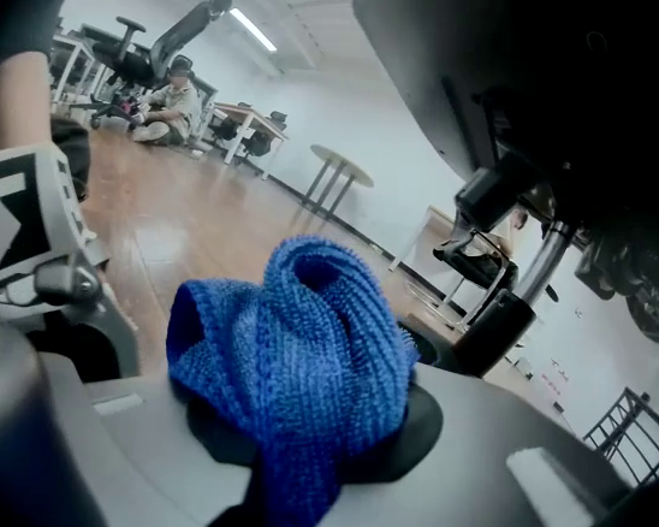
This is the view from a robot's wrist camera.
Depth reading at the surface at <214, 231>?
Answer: Approximately 0.46 m.
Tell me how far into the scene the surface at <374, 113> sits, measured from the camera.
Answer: Approximately 2.36 m.
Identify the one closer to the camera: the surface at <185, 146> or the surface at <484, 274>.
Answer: The surface at <484, 274>.
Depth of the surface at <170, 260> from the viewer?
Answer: Approximately 0.27 m.
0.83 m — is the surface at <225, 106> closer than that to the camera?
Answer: No.
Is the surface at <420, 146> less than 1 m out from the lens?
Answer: No.
